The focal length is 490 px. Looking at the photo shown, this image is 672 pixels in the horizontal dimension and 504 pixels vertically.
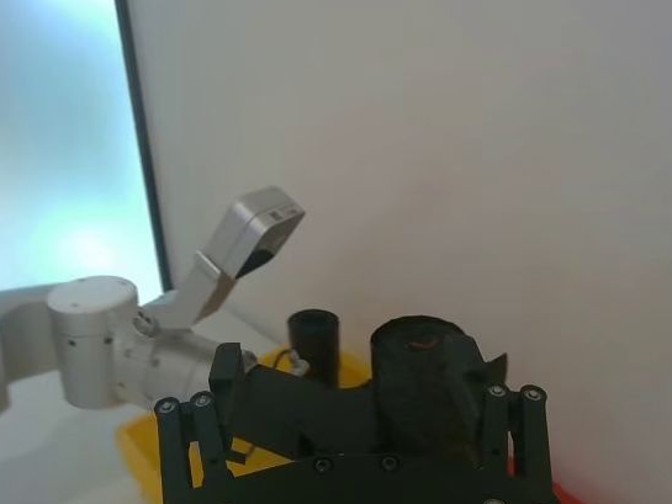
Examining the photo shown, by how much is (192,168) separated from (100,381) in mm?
501

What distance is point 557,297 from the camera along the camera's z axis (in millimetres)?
364

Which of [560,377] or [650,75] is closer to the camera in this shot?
[650,75]

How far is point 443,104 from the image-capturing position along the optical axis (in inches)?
15.83

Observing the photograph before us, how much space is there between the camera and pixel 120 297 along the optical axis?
326 mm

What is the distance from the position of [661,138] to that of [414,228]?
0.21m

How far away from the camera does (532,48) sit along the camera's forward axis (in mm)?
336

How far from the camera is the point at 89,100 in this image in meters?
0.73

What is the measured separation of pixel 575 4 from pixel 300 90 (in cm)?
28.9

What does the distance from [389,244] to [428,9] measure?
0.692ft

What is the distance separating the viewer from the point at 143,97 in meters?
0.84

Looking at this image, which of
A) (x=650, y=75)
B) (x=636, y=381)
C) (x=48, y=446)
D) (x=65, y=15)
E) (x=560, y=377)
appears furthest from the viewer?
(x=65, y=15)

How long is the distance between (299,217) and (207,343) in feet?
0.36

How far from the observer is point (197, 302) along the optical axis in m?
0.30

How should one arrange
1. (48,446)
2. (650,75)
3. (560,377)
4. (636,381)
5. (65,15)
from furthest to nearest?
(65,15) > (48,446) > (560,377) > (636,381) > (650,75)

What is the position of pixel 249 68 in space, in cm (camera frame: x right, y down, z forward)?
(-10.4, -22.0, 58.2)

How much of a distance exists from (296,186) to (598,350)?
1.172 ft

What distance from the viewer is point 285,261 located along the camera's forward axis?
2.078 feet

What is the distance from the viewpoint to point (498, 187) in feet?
1.25

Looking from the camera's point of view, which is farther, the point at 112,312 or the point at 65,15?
the point at 65,15

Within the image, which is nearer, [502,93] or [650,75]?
[650,75]

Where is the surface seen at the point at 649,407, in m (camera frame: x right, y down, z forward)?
(0.215, 0.107, 0.331)

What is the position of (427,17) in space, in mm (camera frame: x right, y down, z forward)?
(73, -188, 392)
